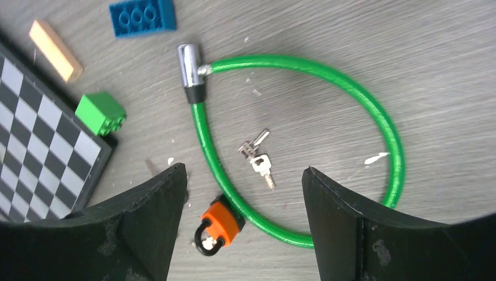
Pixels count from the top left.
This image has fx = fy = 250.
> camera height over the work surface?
24.2 cm
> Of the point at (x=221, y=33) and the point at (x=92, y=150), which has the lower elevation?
the point at (x=221, y=33)
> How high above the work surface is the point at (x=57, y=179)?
2.0 cm
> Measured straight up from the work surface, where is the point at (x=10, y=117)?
2.0 cm
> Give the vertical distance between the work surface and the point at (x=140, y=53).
0.0 cm
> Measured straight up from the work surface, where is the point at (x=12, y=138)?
2.0 cm
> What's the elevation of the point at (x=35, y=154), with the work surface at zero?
2.0 cm
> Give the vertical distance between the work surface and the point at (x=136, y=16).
2.0 cm
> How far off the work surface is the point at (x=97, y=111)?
3.1 cm
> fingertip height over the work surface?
11.4 cm
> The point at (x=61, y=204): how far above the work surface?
2.0 cm
